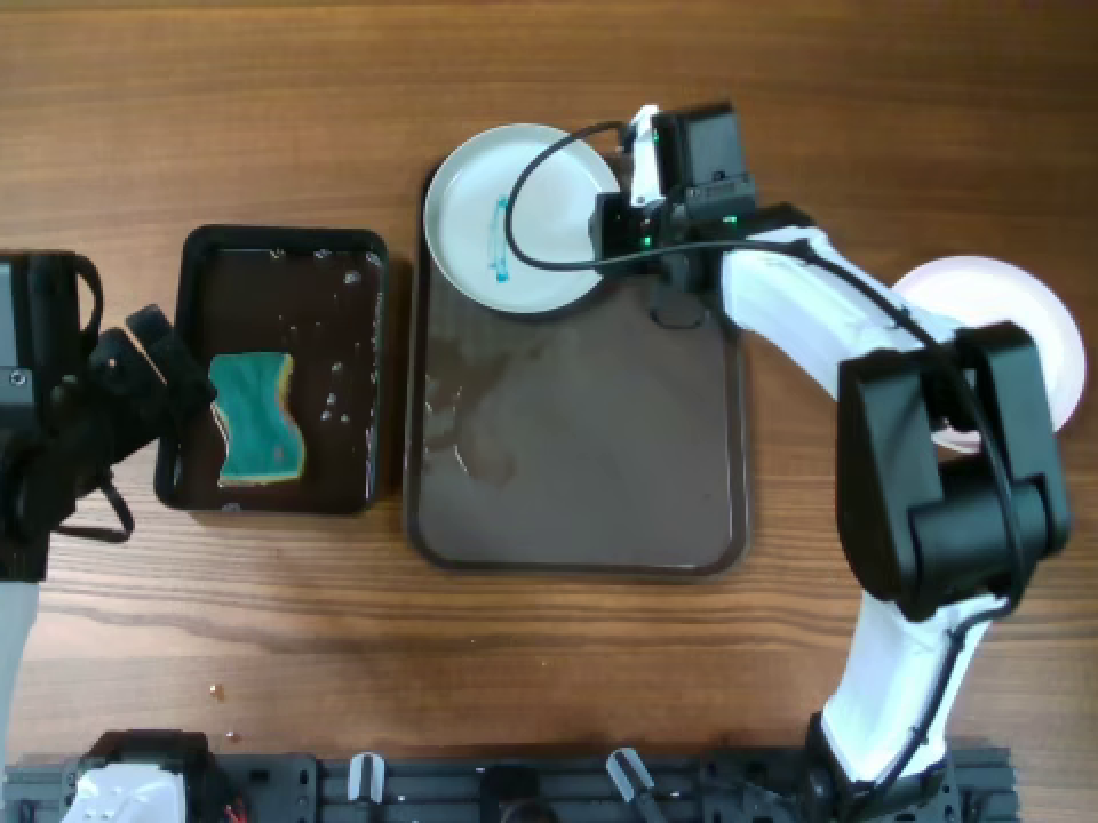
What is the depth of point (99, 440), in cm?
54.0
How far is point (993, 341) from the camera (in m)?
0.507
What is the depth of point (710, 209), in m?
0.738
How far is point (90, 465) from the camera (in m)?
0.525
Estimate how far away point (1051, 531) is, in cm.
50.8
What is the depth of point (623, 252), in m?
0.860
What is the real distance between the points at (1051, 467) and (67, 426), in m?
0.475
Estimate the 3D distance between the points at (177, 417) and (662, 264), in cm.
40.7
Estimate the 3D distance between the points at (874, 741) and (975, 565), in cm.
18.2
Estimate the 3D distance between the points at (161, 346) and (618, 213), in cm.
40.8
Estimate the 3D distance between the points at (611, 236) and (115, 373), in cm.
43.2
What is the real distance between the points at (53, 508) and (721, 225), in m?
0.459
